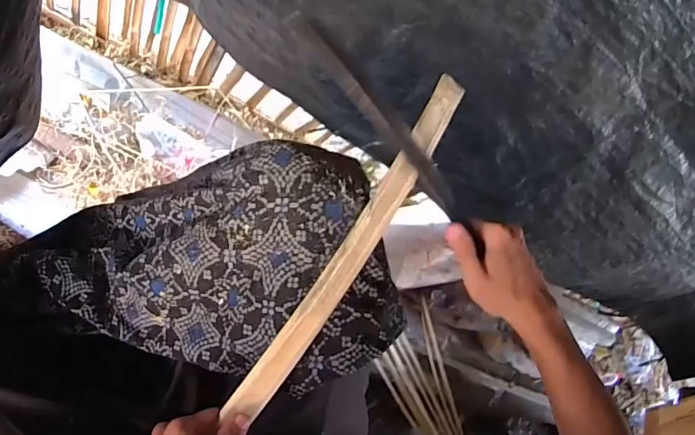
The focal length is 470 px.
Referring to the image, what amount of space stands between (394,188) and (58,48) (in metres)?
1.103

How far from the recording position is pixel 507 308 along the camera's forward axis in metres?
0.414

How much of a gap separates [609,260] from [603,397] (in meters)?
0.542

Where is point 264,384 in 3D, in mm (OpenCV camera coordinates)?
(-61, 132, 350)

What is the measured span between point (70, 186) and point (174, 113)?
0.339 meters

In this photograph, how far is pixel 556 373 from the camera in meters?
0.388

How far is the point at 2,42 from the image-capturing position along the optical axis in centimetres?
45.1

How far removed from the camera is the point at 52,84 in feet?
3.422

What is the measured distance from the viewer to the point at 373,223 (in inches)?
15.51

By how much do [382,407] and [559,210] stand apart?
737mm

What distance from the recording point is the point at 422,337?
124.9cm

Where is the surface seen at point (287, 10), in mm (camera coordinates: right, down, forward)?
(-79, -283, 602)

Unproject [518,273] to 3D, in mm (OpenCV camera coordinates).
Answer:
(158, 55, 414)

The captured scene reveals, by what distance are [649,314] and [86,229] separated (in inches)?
52.38

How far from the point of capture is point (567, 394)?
378 mm

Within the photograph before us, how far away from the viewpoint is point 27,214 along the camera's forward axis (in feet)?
2.913

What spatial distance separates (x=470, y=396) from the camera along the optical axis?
1338 millimetres
